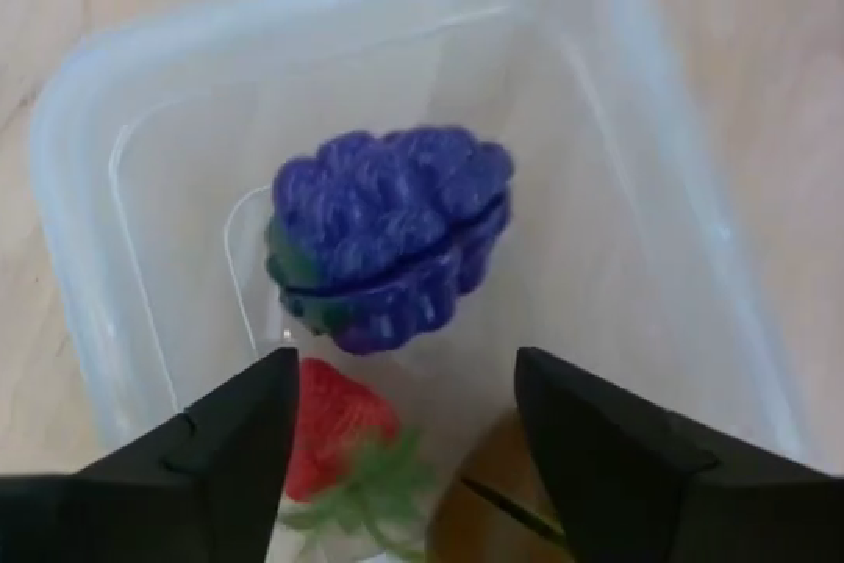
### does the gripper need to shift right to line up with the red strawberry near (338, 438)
No.

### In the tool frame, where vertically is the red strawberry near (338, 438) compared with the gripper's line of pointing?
1.5 centimeters down.

